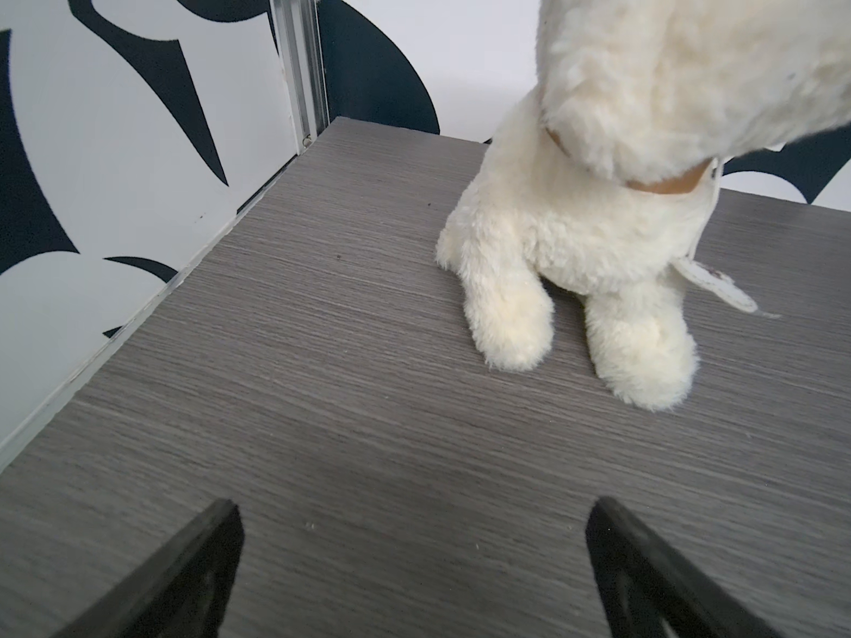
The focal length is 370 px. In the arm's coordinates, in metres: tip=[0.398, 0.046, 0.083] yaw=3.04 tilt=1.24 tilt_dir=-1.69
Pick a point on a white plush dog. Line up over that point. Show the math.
White plush dog: pixel (582, 226)
Spot straight below the gripper: (398, 579)
Offset right in the image ≈ 0.075 m
Offset up in the image ≈ 0.107 m
Image right, in the arm's axes = (cos(yaw), sin(yaw)) = (cos(3.04), sin(3.04)) = (-0.995, 0.101)
Image up, in the arm's axes = (-sin(yaw), cos(yaw)) = (-0.101, -0.995)
Move = offset right × image right + offset up × image up = 0.075 × (-0.995, 0.101) + 0.107 × (-0.101, -0.995) = (-0.085, -0.099) m
Goal = tip + move = (0.398, 0.046) + (-0.085, -0.099) = (0.313, -0.053) m
Length of the move = √((-0.085)² + (-0.099)²) = 0.130 m
Lined up to begin with (within 0.02 m)? 0.130 ≥ 0.02, so no
